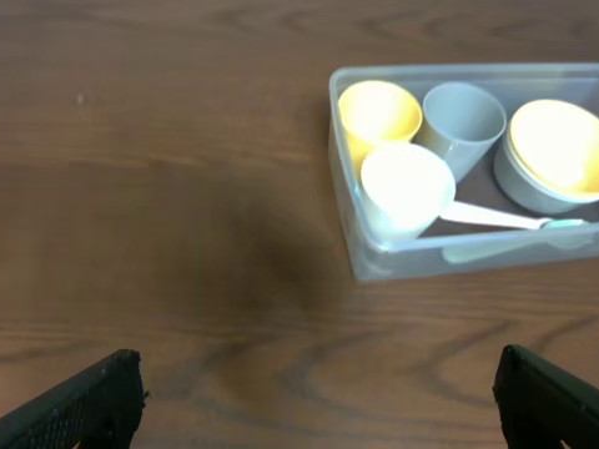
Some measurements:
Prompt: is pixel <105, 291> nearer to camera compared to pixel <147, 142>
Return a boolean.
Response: True

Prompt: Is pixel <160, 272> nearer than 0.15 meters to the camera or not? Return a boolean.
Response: False

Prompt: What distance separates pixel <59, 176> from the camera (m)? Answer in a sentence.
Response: Its depth is about 0.407 meters.

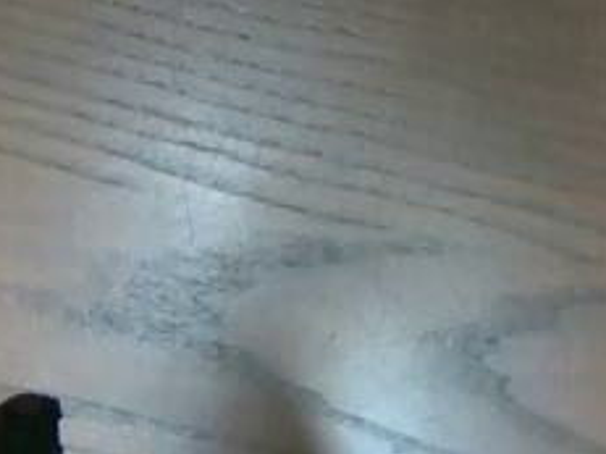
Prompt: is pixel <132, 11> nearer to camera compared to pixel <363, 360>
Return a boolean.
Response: True

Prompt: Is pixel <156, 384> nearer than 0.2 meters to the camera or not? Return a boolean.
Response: False

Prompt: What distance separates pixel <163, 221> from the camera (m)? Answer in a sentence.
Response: Its depth is about 0.245 meters.

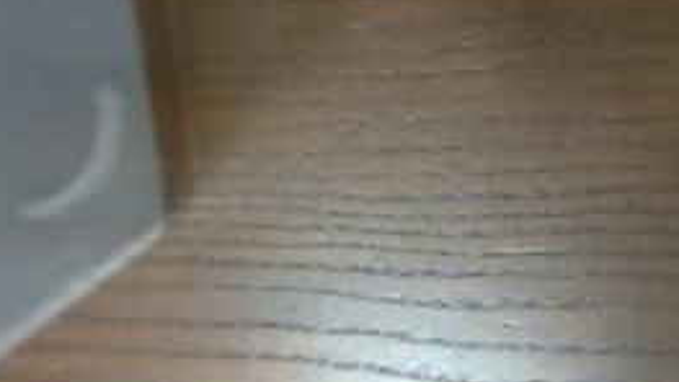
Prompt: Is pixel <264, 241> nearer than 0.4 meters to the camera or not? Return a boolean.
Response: True

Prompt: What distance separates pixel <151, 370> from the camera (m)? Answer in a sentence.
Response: Its depth is about 0.222 meters.

